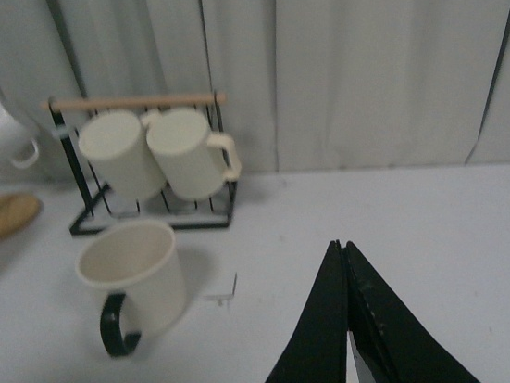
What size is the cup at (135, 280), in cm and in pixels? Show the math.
True size ≈ 12.1 cm
Opposite edges: (114, 225), (155, 333)
Size in the image = √((155 - 114)² + (333 - 225)²) = 116 px
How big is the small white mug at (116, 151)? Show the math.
True size ≈ 11.8 cm
Opposite edges: (101, 114), (137, 199)
Size in the image = √((137 - 101)² + (199 - 114)²) = 92 px
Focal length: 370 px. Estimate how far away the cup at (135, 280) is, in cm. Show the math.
Distance from the camera = focal length · true size / size in the image = 370 · 12.1 / 116 = 38.6 cm
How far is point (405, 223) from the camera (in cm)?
52.8
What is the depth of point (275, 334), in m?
0.376
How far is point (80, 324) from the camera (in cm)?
39.3
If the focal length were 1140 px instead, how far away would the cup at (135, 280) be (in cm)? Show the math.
Distance from the camera = focal length · true size / size in the image = 1140 · 12.1 / 116 = 118.9 cm
